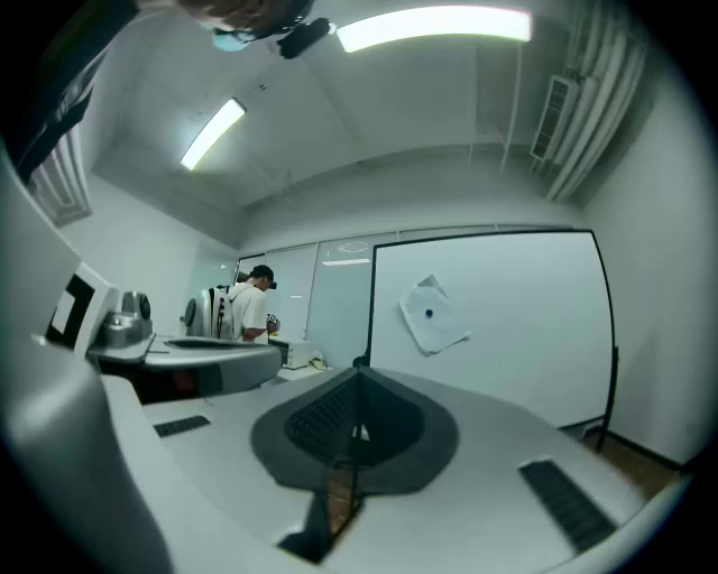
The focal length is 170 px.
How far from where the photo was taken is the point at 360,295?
1852mm

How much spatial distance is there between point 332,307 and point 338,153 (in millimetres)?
2101

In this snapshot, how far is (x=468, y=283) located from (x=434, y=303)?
6.73 inches

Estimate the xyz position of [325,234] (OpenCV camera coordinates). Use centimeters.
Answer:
(-44.8, -72.2, 229.8)

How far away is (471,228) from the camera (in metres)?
1.603

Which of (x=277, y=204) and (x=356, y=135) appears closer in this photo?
(x=356, y=135)

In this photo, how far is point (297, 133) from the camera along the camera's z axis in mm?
1698

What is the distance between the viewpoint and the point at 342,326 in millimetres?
1817

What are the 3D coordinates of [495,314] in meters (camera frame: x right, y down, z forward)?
(0.554, 0.114, 0.567)

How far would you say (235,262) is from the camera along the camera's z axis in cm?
328.3

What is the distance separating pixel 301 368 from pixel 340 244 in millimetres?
1530

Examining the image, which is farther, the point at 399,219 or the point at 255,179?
the point at 255,179

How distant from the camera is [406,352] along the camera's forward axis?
2.244 feet

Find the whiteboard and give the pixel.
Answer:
[527, 324]

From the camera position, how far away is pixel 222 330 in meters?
0.922

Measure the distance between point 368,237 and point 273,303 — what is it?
1654 mm

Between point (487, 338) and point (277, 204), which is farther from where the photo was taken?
point (277, 204)

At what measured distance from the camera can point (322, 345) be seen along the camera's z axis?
1.841 m
